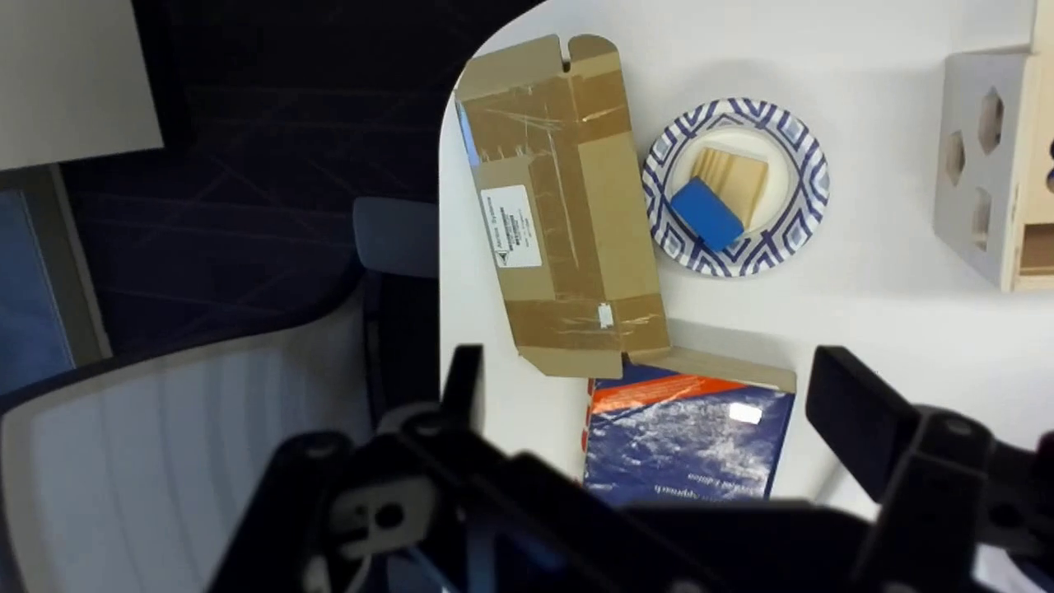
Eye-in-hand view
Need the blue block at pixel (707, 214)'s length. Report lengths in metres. 0.065 metres
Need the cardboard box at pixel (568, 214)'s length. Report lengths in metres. 0.302 metres
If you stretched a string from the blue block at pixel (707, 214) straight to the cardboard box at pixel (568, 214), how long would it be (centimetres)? 12.0 centimetres
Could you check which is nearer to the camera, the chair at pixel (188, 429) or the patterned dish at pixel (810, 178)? the patterned dish
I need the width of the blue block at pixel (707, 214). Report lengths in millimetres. 35 millimetres
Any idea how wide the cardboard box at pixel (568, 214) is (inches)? 6.0 inches
